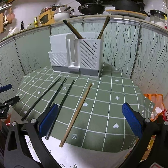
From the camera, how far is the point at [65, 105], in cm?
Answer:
23.5 cm
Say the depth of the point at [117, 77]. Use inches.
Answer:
13.1 in
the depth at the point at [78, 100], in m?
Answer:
0.249 m
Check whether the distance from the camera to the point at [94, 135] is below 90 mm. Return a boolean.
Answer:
false
